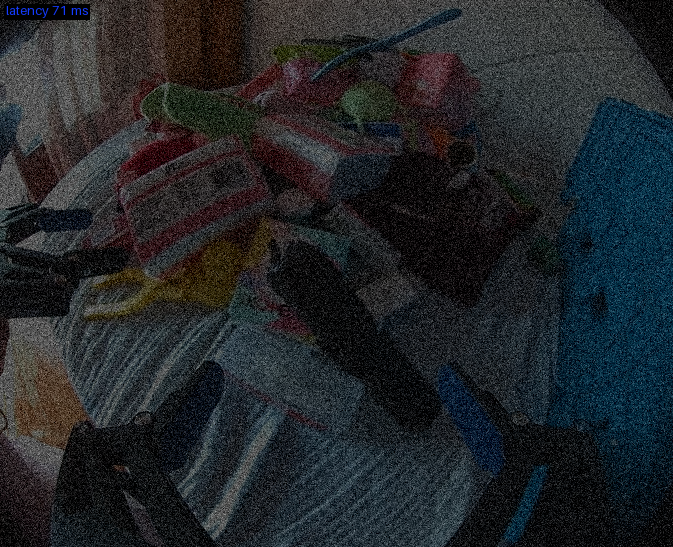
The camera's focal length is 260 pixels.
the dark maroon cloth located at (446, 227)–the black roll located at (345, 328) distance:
15.0 centimeters.
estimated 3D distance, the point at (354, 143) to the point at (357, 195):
5.4 centimeters.
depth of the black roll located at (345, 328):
13.6 centimeters.
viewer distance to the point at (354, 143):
20.9 centimeters.
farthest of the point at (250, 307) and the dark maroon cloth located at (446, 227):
The dark maroon cloth located at (446, 227).
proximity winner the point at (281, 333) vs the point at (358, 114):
The point at (281, 333).
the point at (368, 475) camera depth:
15.2 centimeters.
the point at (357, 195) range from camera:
24.5 centimeters.
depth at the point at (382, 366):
14.2 centimeters.
